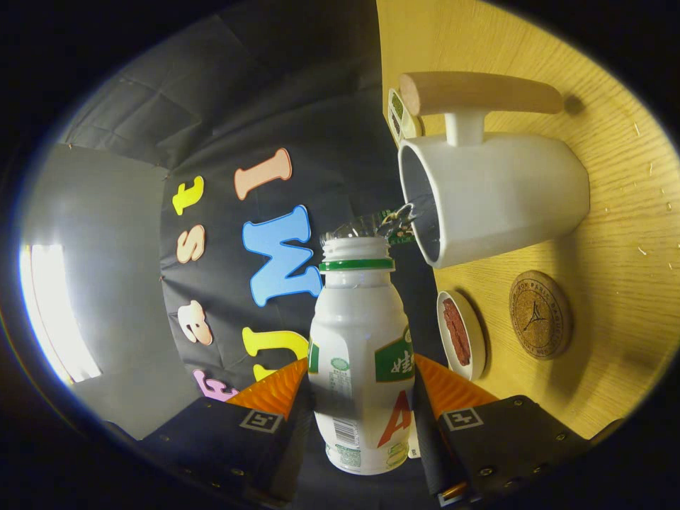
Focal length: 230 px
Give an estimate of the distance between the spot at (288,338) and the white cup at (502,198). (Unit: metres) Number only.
0.831

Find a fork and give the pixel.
can't see any fork

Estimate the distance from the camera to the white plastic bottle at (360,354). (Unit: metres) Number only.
0.091

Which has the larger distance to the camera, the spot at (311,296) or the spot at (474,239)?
spot at (311,296)

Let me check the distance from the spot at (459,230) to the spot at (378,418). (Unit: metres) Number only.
0.106

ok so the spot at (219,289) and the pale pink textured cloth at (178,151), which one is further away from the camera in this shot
can't see any pale pink textured cloth

